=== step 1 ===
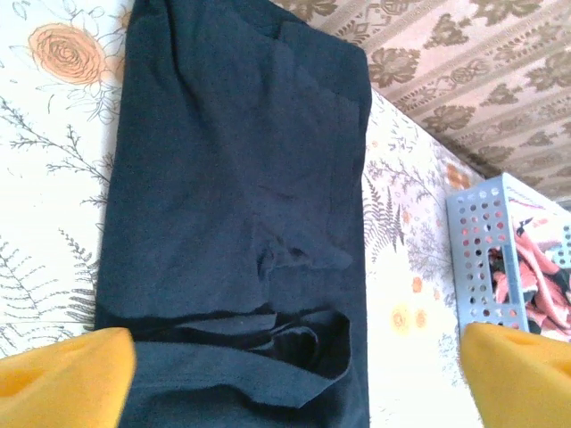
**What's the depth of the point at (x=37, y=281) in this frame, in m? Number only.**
0.180

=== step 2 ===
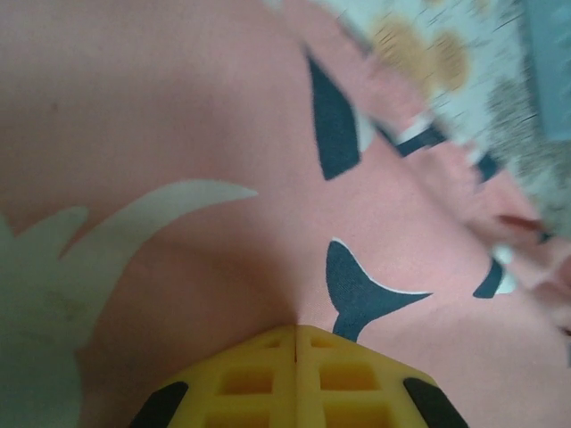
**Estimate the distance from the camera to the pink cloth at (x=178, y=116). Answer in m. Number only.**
0.090

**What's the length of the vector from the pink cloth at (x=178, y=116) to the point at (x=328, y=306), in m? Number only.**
0.068

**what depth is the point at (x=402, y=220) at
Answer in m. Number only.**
0.119

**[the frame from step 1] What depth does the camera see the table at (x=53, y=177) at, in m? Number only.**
0.194

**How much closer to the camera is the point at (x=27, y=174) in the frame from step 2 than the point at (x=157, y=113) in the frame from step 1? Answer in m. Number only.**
0.155

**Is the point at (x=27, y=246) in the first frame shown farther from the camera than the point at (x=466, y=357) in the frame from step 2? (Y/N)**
Y

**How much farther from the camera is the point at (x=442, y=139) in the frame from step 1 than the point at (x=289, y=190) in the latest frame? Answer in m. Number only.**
0.452

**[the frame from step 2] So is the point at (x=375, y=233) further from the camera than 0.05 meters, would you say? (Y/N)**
Y

